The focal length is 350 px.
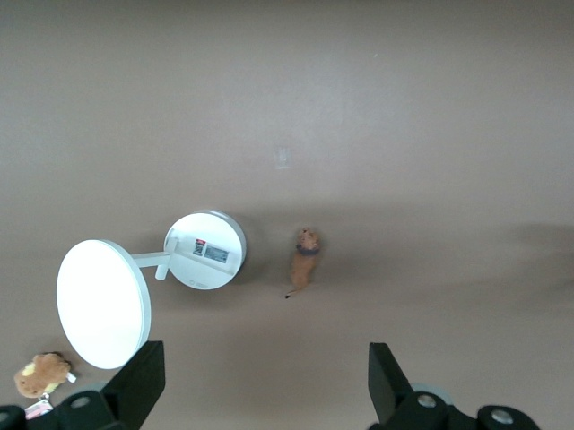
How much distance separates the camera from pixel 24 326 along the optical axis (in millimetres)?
583

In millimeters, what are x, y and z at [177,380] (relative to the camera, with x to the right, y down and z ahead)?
(-192, 275, 587)

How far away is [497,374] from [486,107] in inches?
16.59

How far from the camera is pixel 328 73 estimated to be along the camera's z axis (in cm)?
49.0

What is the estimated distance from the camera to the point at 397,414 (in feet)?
0.324

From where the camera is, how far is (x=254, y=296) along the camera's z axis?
1.819 feet

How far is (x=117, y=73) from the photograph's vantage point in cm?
50.2

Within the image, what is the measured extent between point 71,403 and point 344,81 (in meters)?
0.484

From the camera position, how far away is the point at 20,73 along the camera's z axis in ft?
1.668

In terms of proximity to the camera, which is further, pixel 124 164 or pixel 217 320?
pixel 217 320

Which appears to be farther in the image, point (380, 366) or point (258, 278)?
point (258, 278)

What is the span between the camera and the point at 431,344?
1.821 feet

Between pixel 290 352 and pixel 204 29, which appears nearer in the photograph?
pixel 204 29

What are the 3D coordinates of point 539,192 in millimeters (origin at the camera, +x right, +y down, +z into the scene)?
(367, -39, 507)

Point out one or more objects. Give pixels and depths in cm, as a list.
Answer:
- small teddy-like toy (40, 374): 56.1 cm

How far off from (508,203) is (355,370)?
13.84 inches

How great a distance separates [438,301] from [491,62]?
35.6 centimetres

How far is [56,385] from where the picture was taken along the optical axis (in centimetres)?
57.3
